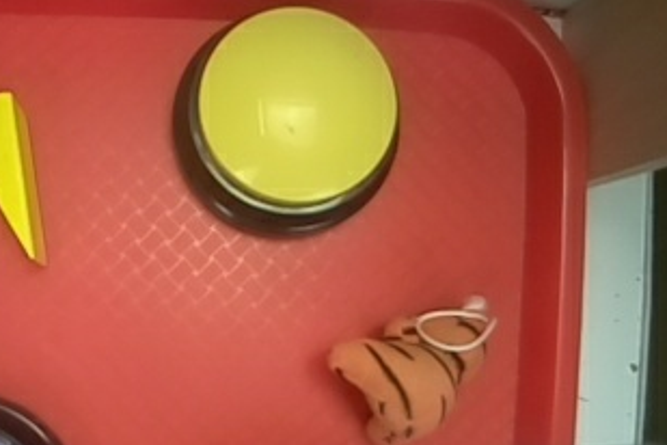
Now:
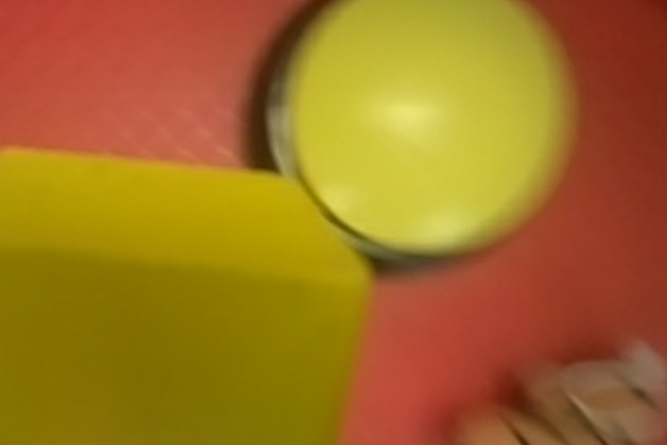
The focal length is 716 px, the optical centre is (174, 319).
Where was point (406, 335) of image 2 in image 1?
[293, 286]
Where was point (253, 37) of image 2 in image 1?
[181, 58]
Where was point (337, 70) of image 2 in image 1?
[233, 71]
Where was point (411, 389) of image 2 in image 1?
[297, 330]
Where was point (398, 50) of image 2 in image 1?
[276, 59]
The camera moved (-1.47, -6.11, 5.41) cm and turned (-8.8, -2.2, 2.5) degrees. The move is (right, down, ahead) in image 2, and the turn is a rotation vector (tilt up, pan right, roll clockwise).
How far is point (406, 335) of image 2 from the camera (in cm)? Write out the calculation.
In image 1: (293, 286)
Lens distortion: small
Without the rotation = (293, 286) rotated by (8.8, 2.2, -2.5) degrees = (320, 168)
Disparity in y = 168 - 335 = -167 px
Pixels from centre = 168 - 319 = -151 px
Depth = (focal length * move down - pixels from centre * move ahead) / disparity = (716 * (-6.11) - (-151) * 5.41) / (-167) = (-4374.76 - (-816.91)) / (-167) = -3557.85 / (-167) = 21.3 cm
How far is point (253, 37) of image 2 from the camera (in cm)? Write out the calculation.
In image 1: (181, 58)
Lens distortion: small
Without the rotation = (181, 58) rotated by (8.8, 2.2, -2.5) degrees = (195, -76)
Disparity in y = -76 - 37 = -113 px
Pixels from centre = -76 - 319 = -395 px
Depth = (focal length * move down - pixels from centre * move ahead) / disparity = (716 * (-6.11) - (-395) * 5.41) / (-113) = (-4374.76 - (-2136.95)) / (-113) = -2237.81 / (-113) = 19.8 cm
